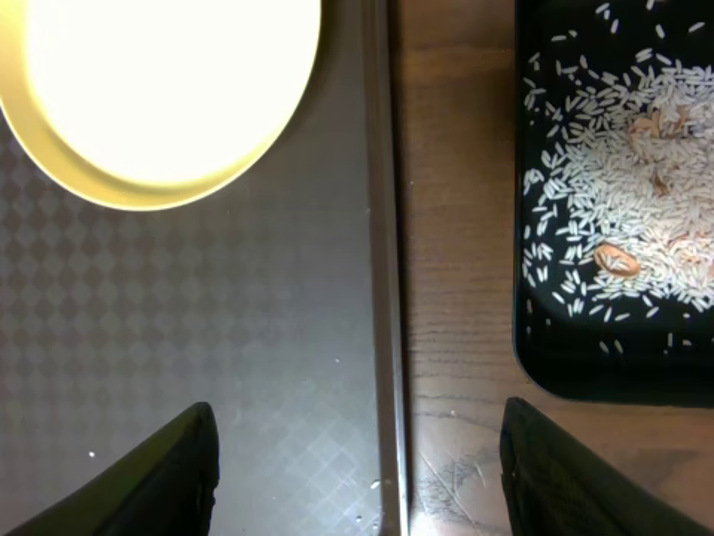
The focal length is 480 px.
The camera depth at the black bin at (x=665, y=358) is twenty-two centimetres.
The estimated depth of pixel (x=487, y=347) from the camera is twenty-four centimetres.
Relative to the camera, pixel (x=311, y=130) sits at a depth of twenty-four centimetres.
The camera depth at pixel (x=542, y=250) is twenty-three centimetres.
As the crow flies, pixel (x=208, y=307) to the black bin at (x=665, y=358) is twenty-three centimetres.
